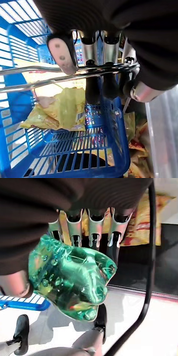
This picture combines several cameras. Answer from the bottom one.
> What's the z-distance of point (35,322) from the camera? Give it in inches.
Approx. 25.2 in.
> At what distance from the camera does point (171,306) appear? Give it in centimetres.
Approx. 62.3 cm.
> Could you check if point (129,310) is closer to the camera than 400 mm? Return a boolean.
False
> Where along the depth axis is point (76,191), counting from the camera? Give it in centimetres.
Approx. 5.9 cm.
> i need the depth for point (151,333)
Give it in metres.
Approx. 0.588 m.
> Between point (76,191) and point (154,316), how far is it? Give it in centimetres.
Approx. 70.3 cm.
